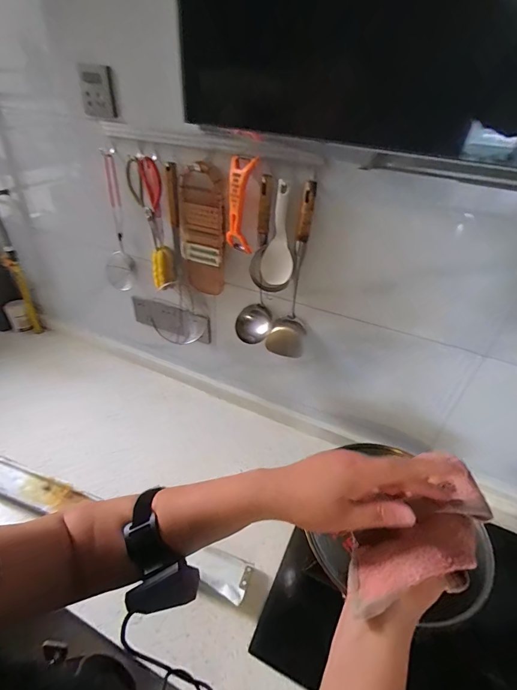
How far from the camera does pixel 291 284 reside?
746mm

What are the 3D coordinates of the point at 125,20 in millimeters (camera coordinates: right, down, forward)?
(-219, -534, 573)

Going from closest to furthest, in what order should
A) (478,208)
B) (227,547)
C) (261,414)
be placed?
(478,208), (227,547), (261,414)

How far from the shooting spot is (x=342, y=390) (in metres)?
0.923

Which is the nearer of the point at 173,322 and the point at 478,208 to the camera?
the point at 478,208

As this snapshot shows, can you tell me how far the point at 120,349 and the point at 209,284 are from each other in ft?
1.492

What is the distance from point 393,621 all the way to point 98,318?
1078 millimetres

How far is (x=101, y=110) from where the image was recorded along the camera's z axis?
742mm

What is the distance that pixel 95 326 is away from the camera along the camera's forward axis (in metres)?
1.128

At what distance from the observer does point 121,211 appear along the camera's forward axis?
835mm

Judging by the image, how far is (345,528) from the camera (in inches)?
12.67

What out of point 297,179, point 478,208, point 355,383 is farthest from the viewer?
point 355,383

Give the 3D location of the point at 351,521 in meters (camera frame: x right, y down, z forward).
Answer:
(0.086, 0.163, 0.323)

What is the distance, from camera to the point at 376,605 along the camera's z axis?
292 mm

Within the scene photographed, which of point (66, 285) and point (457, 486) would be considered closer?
point (457, 486)

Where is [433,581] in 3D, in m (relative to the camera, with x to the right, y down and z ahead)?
(0.150, 0.202, 0.299)

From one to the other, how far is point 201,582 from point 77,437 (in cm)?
61.1

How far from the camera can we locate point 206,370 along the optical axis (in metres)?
1.030

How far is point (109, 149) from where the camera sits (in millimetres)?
788

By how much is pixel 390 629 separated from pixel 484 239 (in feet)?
1.876

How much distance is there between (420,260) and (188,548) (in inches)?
23.72

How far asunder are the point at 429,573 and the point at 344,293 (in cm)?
54.5

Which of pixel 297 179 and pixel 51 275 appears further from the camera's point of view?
pixel 51 275
